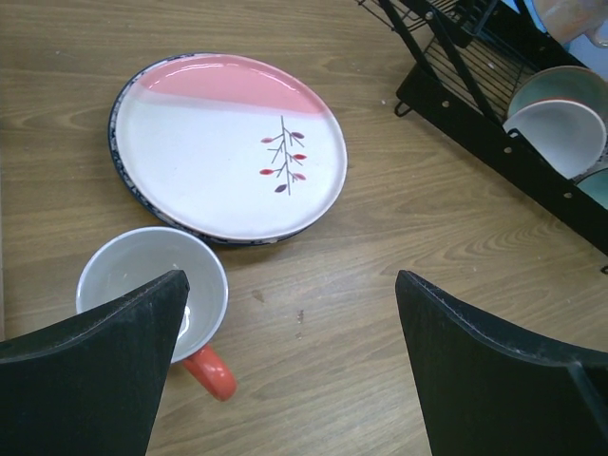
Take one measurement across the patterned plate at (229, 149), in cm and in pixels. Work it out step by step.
Actual span: about 21.1 cm
Edges: (114, 104), (339, 191)
Apparent span = sqrt((339 - 114)^2 + (191 - 104)^2) = 241 px
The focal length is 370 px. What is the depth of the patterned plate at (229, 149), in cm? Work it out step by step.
Distance = focal length * actual span / apparent span = 370 * 21.1 / 241 = 32.4 cm
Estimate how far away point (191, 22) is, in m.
0.436
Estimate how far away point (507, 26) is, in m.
0.594
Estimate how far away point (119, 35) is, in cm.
39.5
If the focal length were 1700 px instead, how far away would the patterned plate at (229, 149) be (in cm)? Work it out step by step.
Distance = focal length * actual span / apparent span = 1700 * 21.1 / 241 = 148.8 cm
